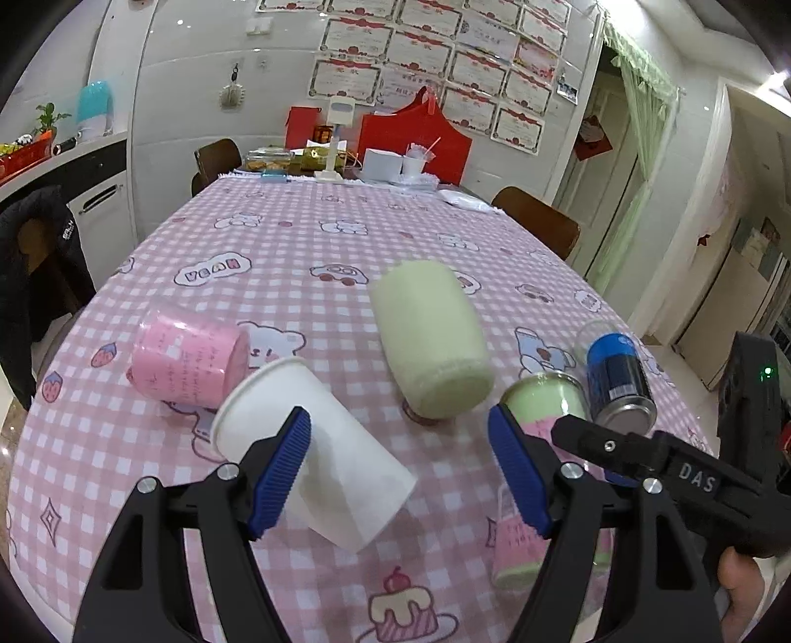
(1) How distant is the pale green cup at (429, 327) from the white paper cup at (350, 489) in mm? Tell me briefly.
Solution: Straight line: 116 millimeters.
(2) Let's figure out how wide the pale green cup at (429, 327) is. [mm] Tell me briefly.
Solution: About 70 millimeters.
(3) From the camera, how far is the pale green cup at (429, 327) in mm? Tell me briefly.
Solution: Close to 199 millimeters.
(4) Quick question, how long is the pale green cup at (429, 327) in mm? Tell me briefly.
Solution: Best guess, 122 millimeters.
